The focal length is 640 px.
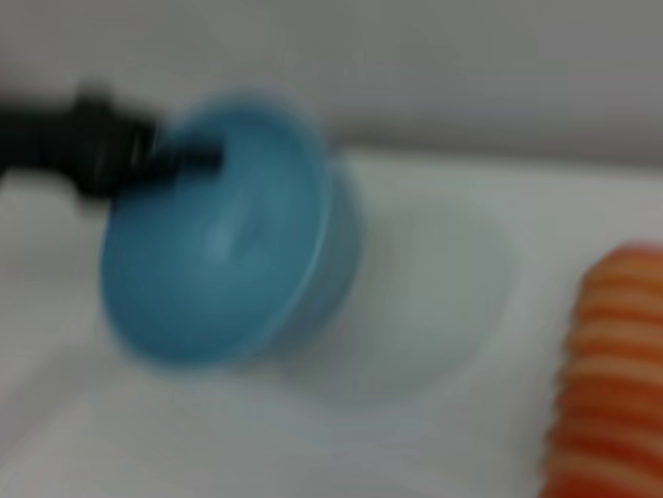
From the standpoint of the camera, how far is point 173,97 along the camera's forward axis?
0.650 metres

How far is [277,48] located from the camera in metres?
0.516

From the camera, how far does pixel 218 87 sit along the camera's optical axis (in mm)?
600

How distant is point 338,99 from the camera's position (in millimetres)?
542

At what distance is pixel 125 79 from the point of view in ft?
2.159

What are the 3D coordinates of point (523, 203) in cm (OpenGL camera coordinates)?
(13.9, 3.3, -46.7)

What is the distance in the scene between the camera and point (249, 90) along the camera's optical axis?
58.5 cm

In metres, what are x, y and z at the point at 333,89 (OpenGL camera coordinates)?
(0.002, 0.131, -0.533)

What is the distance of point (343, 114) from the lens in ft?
1.832

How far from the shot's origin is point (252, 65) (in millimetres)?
551

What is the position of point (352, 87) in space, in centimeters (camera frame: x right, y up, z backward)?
(1.7, 13.0, -52.0)

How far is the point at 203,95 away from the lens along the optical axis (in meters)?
0.623
